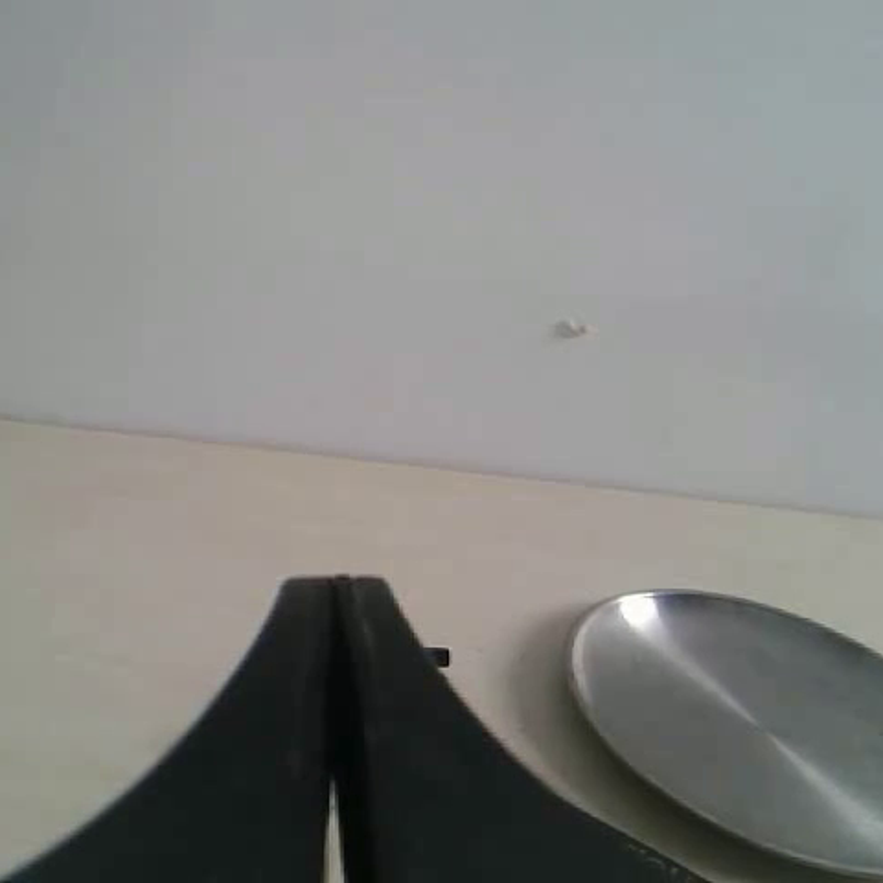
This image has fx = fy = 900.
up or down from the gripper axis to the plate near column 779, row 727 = Down
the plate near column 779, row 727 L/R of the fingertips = Right
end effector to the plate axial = 27 cm
